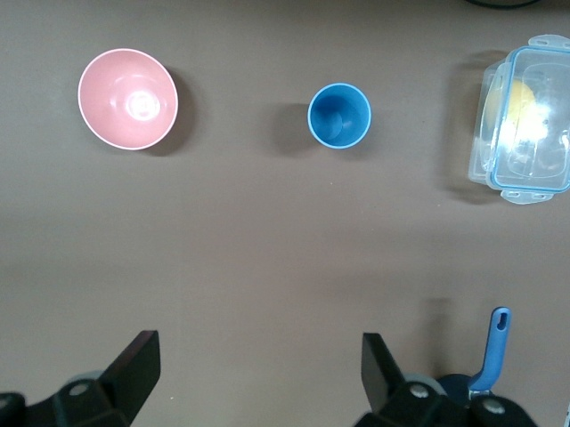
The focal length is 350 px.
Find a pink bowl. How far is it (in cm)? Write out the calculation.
Location: (127, 97)
Edge pixels: (128, 49), (128, 149)
Apparent size = 149 - 49 = 100 px
Real size ≈ 13.7 cm
Depth = focal length * real size / apparent size = 350 * 13.7 / 100 = 48.0 cm
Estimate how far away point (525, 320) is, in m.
0.632
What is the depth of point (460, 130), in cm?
56.7
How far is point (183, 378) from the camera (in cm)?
60.9
